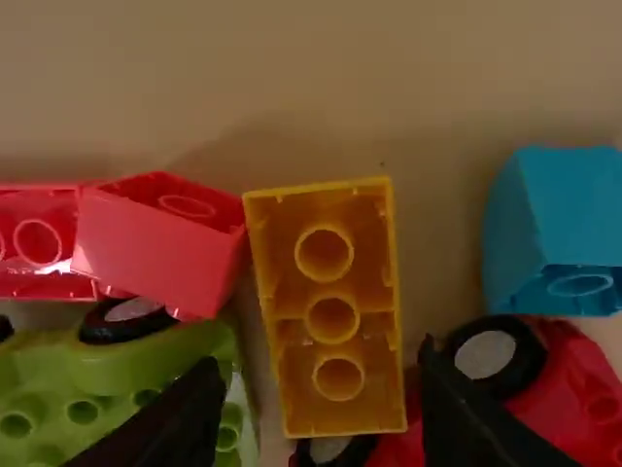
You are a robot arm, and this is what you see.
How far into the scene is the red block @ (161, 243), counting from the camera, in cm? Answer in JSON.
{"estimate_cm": 7.7}
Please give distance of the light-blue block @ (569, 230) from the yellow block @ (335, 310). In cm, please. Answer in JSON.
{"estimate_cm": 5.4}
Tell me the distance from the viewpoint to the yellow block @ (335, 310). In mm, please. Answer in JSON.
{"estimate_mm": 94}
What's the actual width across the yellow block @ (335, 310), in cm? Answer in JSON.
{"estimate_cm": 3.2}
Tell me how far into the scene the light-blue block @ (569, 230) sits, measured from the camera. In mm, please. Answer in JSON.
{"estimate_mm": 77}
